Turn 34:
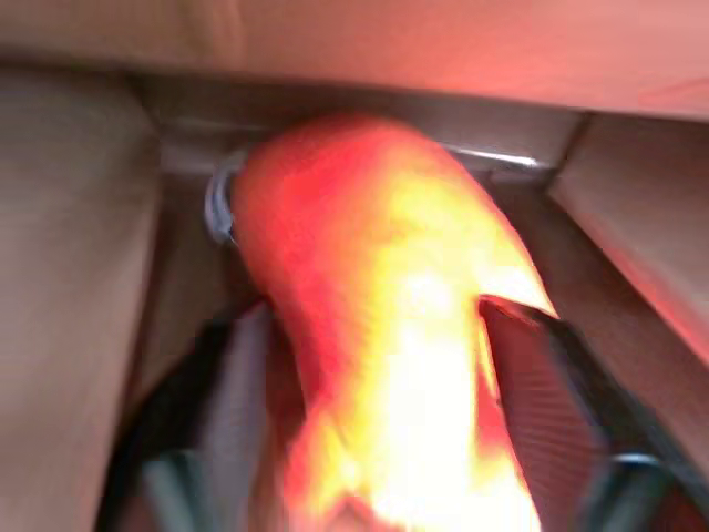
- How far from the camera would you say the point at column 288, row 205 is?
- Roughly 4.4 inches.
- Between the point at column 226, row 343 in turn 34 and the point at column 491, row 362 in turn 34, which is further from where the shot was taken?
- The point at column 491, row 362 in turn 34.
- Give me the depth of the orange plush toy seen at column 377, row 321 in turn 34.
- Roughly 3.5 inches.
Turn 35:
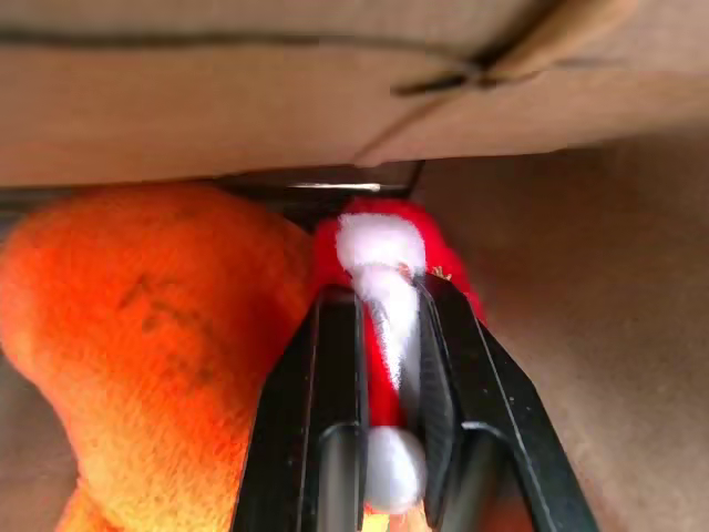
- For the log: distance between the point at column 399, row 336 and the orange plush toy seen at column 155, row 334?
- Roughly 2.3 inches.
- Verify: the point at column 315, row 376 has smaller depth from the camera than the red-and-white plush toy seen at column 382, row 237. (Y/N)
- Y.
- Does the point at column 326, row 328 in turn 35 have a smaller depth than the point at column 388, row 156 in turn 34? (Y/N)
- Y.
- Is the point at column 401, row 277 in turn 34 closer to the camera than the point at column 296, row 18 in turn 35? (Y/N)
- N.
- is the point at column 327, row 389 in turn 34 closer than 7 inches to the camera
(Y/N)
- Y.
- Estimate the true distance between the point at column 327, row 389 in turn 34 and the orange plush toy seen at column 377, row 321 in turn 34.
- Roughly 0.7 inches.
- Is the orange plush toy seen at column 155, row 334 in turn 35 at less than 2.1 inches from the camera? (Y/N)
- N.
